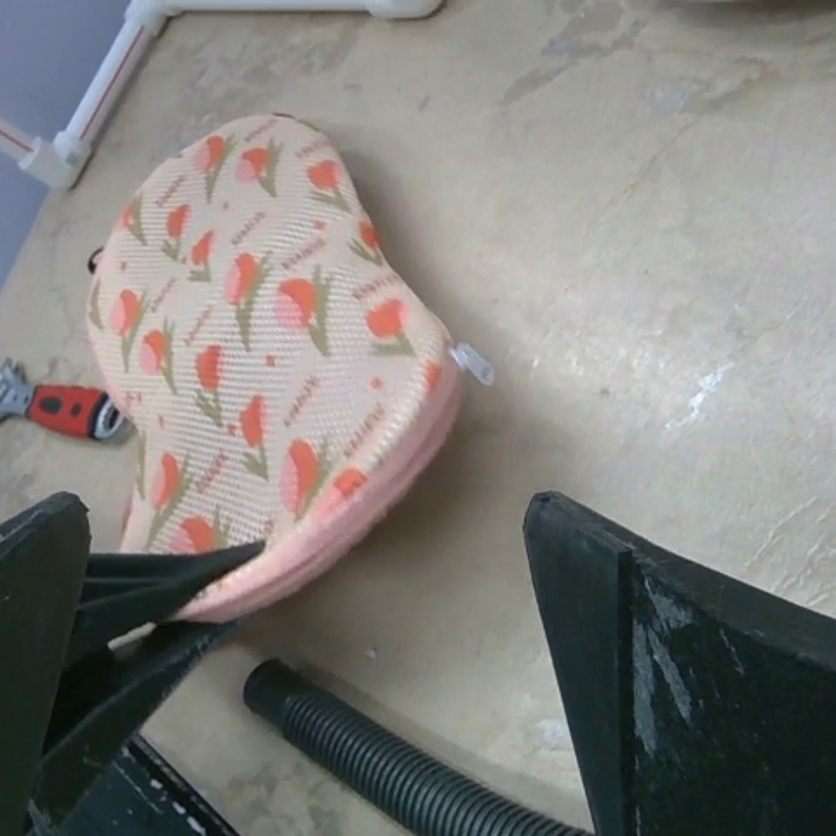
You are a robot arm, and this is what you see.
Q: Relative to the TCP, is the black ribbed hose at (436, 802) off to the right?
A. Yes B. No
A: A
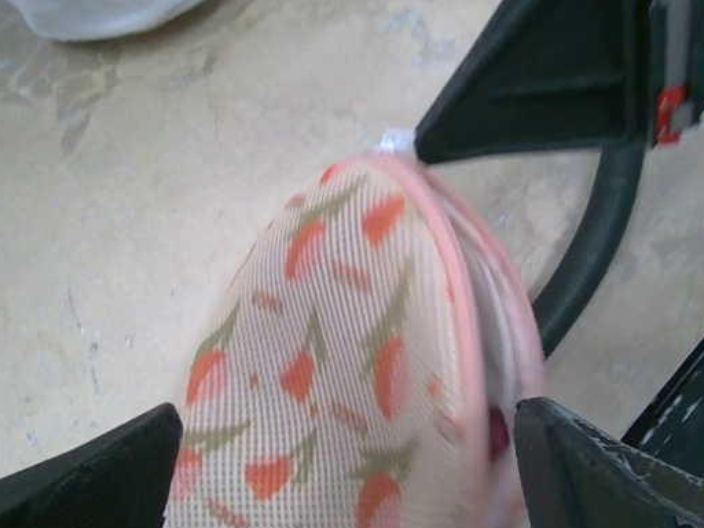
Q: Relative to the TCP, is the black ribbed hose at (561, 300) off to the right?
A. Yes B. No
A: A
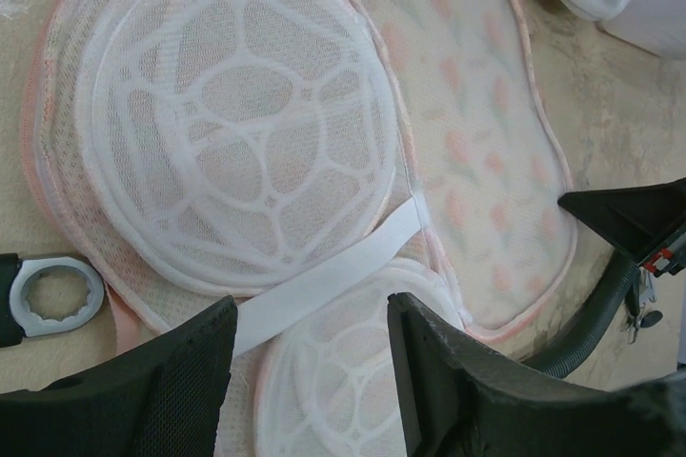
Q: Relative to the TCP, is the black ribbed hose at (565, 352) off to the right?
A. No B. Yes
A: B
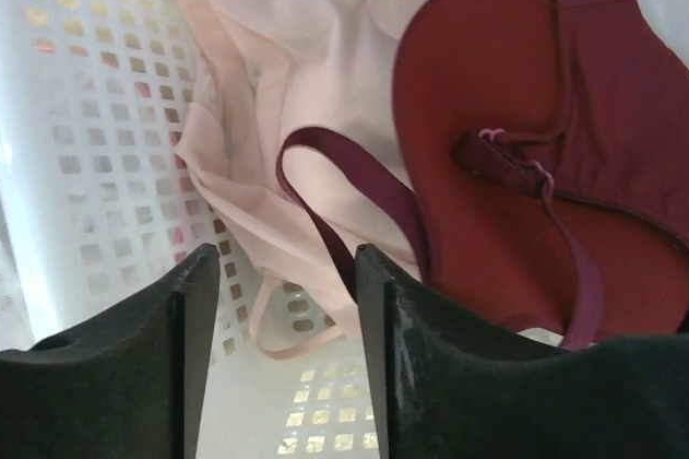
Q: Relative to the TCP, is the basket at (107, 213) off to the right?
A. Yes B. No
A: B
